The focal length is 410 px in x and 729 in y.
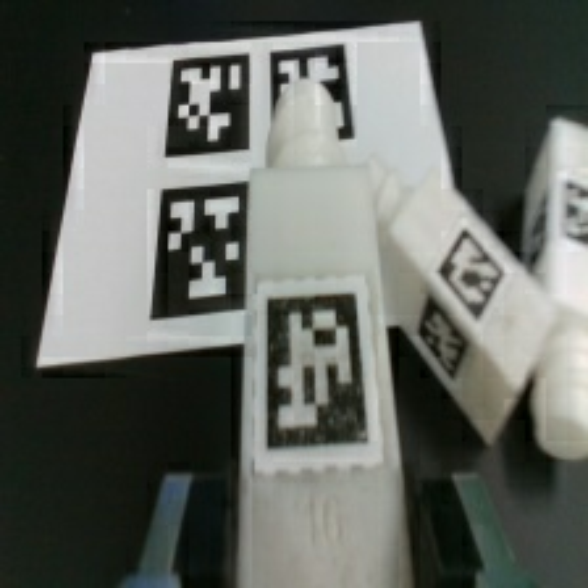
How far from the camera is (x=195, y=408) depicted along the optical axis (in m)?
0.188

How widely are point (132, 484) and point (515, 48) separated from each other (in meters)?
0.265

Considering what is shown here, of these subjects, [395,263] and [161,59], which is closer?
[395,263]

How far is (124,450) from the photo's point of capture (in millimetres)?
182

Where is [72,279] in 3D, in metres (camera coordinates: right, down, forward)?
(-0.115, -0.003, 0.211)

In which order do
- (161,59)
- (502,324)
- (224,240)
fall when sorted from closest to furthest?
(502,324)
(224,240)
(161,59)

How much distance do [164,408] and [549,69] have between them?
0.254 meters

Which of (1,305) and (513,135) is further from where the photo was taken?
(513,135)

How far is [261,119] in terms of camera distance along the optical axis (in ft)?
0.810

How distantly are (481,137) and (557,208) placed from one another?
6.4 cm

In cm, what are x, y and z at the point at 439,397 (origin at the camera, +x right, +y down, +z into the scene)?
(6.4, 2.8, 18.9)

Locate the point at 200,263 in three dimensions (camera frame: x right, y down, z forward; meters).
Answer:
(-0.050, -0.007, 0.213)

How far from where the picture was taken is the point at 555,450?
0.172 meters

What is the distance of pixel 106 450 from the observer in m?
0.182

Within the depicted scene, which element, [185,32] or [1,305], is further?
[185,32]

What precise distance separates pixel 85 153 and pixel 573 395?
0.251 metres

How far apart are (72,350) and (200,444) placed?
7.0 centimetres

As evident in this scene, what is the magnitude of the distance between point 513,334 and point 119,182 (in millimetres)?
201

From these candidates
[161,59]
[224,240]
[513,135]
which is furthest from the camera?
[161,59]

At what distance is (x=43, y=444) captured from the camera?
0.601 ft

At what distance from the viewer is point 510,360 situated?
0.524 ft

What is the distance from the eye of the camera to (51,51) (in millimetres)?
272

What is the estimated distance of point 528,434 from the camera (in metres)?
0.184
